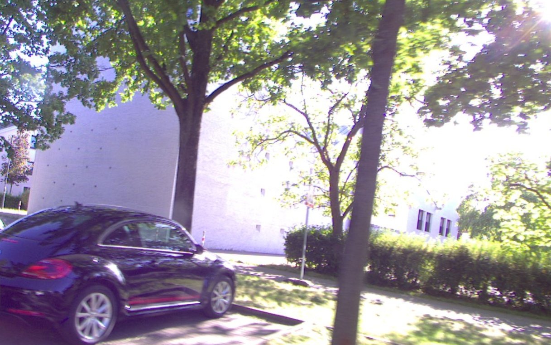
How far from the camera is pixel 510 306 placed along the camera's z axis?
49.0 ft

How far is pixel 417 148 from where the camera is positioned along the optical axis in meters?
18.4

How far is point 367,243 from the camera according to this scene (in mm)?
4383

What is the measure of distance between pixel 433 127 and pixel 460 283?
1026cm

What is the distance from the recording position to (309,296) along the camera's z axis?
33.4 ft

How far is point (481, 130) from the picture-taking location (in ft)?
21.4

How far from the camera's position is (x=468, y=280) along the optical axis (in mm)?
15083

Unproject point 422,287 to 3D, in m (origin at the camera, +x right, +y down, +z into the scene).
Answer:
(5.03, 3.82, 15.69)

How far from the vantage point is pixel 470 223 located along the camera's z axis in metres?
47.9

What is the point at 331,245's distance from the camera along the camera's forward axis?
1759cm

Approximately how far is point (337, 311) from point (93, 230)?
5.45 meters

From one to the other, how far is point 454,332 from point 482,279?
7.56m

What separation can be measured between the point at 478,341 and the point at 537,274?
774cm

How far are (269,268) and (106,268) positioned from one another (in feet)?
41.0

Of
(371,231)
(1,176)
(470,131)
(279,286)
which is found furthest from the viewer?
(1,176)

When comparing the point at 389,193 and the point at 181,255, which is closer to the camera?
the point at 181,255

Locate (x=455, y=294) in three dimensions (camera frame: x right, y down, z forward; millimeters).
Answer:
(6138, 4060, 15708)

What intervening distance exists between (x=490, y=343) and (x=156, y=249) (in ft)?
20.0

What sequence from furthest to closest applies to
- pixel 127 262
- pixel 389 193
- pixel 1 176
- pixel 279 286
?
pixel 1 176, pixel 389 193, pixel 279 286, pixel 127 262

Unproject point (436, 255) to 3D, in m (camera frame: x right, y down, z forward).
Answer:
(5.50, 2.80, 15.83)

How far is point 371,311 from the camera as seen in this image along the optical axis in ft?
30.8

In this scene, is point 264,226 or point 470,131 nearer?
point 470,131

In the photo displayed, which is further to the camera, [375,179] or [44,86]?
[44,86]
